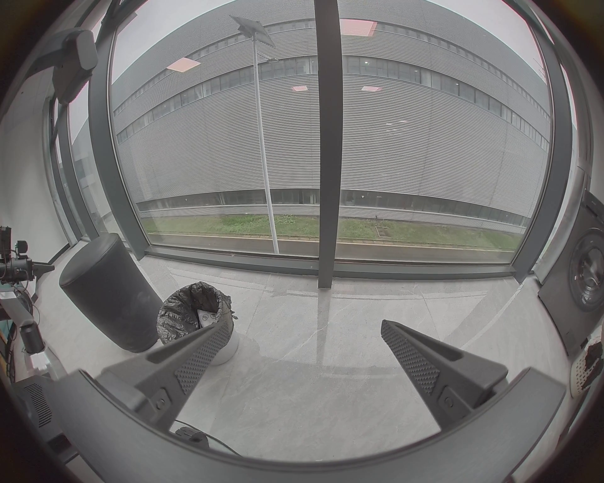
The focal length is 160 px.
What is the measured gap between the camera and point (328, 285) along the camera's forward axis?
0.756m

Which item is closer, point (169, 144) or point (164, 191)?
point (169, 144)

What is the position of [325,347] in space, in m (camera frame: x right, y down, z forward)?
(0.087, 0.387, 0.535)

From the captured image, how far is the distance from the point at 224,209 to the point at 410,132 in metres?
0.916

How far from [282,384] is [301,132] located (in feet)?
2.969

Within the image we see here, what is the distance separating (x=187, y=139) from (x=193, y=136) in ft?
0.124

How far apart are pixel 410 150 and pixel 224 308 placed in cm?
86.2

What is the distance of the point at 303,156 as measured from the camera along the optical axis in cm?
61.4

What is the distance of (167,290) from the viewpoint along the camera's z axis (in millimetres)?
766

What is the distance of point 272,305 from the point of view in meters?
0.707

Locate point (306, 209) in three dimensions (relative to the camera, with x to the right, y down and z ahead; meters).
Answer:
(0.021, -0.151, 0.743)

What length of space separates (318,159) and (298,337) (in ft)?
2.314

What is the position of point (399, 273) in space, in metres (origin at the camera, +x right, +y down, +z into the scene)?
(0.505, 0.161, 0.757)

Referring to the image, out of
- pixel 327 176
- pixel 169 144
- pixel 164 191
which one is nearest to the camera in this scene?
pixel 327 176

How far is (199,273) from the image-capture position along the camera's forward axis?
0.887 m

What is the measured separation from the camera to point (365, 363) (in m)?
0.471

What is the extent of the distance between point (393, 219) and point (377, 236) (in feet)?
0.365

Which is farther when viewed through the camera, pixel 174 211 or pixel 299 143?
pixel 174 211

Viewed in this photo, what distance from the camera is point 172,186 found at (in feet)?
2.513

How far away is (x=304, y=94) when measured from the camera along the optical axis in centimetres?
47.9

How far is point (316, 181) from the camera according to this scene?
66.7 cm

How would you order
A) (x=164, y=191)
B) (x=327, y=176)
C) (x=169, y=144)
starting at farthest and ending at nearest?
(x=164, y=191) → (x=169, y=144) → (x=327, y=176)
